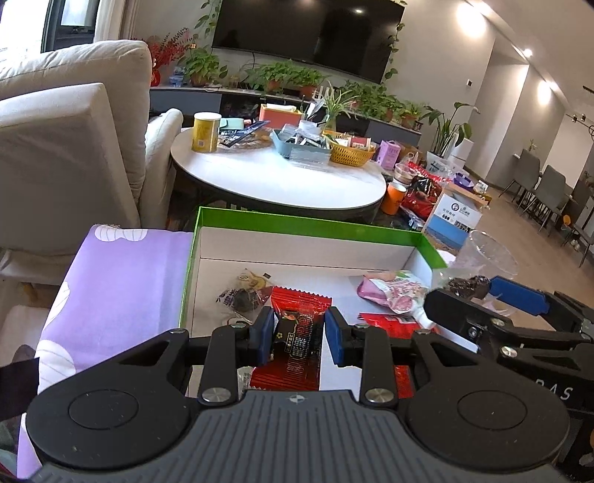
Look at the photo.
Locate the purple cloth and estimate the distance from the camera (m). (119, 282), 0.246 m
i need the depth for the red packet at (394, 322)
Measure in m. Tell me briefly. About 0.264 m from the camera.
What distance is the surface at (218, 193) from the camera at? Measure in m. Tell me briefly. Depth: 0.648 m.
